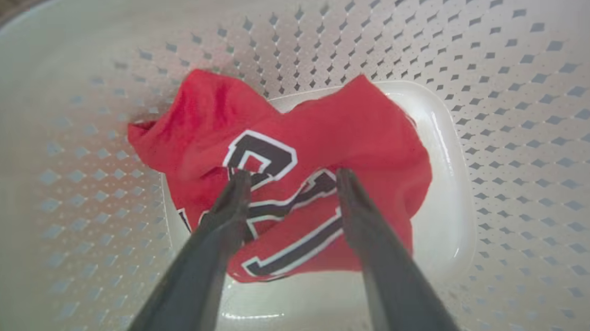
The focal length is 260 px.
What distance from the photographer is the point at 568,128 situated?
0.469 ft

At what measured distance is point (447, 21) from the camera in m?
0.149

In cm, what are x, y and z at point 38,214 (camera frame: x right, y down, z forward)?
(-11.6, 2.2, 11.7)

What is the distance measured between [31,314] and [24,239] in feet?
0.103

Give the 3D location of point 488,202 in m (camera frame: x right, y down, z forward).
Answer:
(0.159, 0.031, 0.210)

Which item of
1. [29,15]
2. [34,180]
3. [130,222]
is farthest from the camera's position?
[130,222]

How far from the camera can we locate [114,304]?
0.149 m

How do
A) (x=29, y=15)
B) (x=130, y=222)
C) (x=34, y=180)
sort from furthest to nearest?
(x=130, y=222)
(x=34, y=180)
(x=29, y=15)

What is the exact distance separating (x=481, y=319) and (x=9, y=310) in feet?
0.852

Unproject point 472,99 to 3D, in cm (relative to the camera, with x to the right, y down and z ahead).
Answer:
(14.0, -5.2, 20.1)

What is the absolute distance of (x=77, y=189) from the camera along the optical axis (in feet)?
0.445

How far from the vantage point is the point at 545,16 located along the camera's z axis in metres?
0.127

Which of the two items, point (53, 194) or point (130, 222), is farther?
point (130, 222)

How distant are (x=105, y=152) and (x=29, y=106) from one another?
45mm

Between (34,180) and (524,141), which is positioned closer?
(34,180)

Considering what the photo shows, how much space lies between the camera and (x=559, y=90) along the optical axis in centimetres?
14.1

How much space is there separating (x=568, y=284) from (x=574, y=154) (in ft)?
0.259

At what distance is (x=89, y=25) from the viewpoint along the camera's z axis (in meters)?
0.109

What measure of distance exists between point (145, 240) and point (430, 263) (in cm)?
23.1

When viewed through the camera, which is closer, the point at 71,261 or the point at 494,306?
the point at 71,261

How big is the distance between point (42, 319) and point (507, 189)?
0.941 feet

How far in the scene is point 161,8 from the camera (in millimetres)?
116

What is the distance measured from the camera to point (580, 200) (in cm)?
14.3
